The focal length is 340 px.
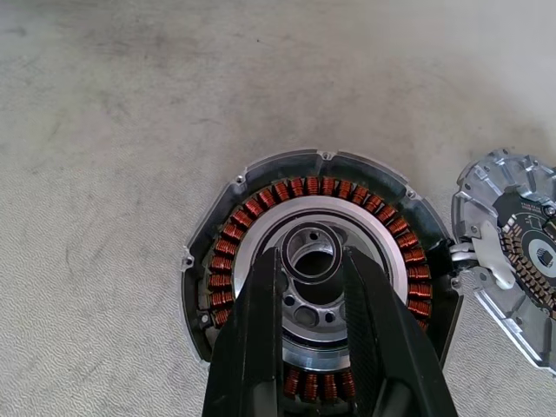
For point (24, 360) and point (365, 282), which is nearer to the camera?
point (365, 282)

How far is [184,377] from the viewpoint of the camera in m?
0.124

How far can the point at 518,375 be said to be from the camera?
5.07 inches

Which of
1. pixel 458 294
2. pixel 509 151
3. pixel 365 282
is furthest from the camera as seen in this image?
pixel 509 151

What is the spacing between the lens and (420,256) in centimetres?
12.0

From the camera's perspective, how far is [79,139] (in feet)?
0.511

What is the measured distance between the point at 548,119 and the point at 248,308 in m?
0.191

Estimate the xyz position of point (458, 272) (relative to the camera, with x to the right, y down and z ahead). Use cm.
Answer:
(6.2, 2.1, 11.4)

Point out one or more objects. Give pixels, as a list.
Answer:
- small dark ring (313,256)

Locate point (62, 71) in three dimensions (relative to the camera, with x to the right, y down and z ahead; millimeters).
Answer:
(-108, -70, 171)

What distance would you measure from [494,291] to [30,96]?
0.215 metres

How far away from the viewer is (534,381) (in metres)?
0.129

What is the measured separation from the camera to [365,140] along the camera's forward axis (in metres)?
0.163

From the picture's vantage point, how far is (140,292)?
135mm

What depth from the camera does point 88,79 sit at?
0.554 ft

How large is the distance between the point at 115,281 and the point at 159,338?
0.096ft

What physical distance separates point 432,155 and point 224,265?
113mm

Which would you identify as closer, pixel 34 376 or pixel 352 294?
pixel 352 294
